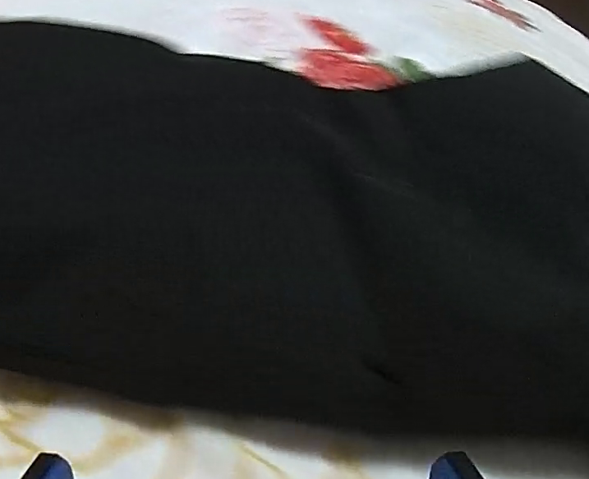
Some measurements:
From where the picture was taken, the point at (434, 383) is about 4.6 inches away.
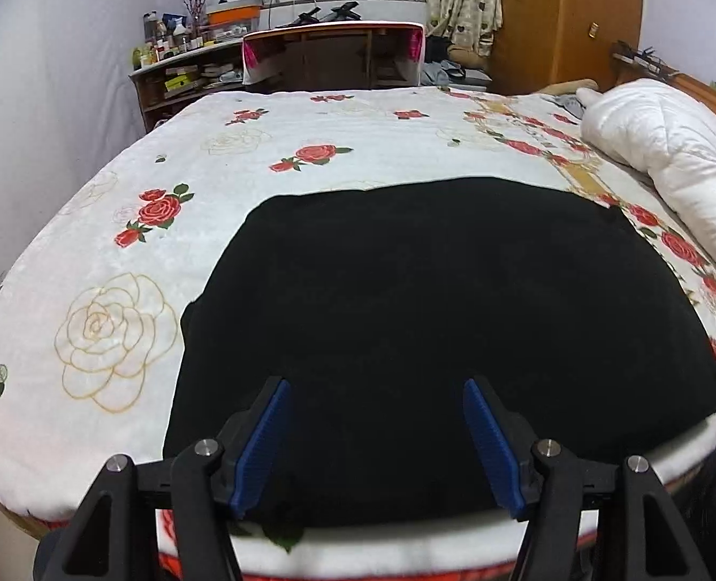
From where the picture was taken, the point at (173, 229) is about 17.3 inches away.
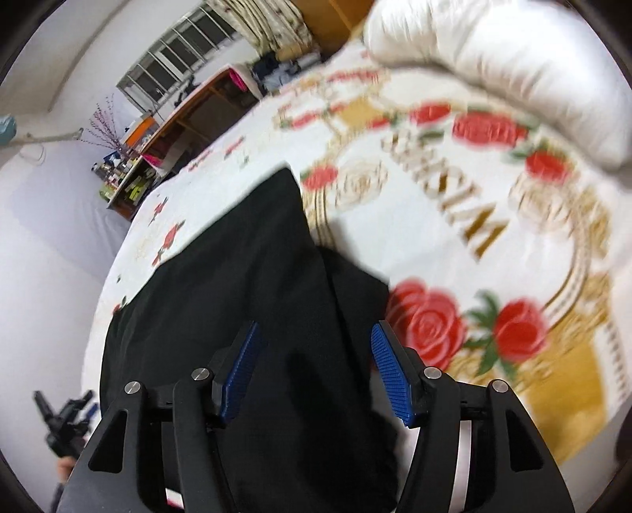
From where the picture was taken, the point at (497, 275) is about 6.5 inches away.
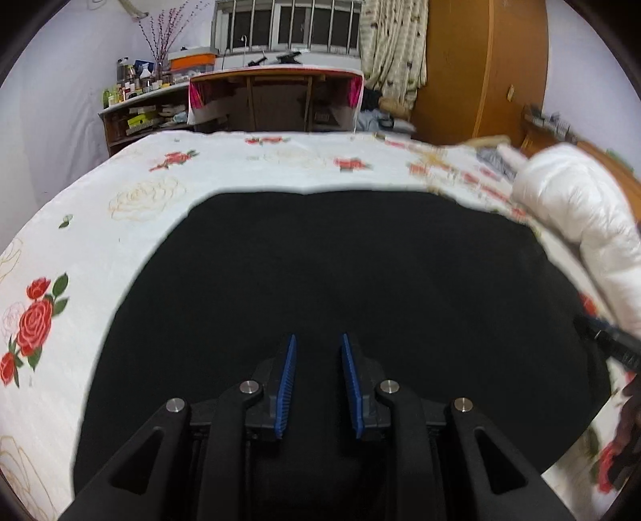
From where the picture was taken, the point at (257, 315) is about 5.5 inches away.
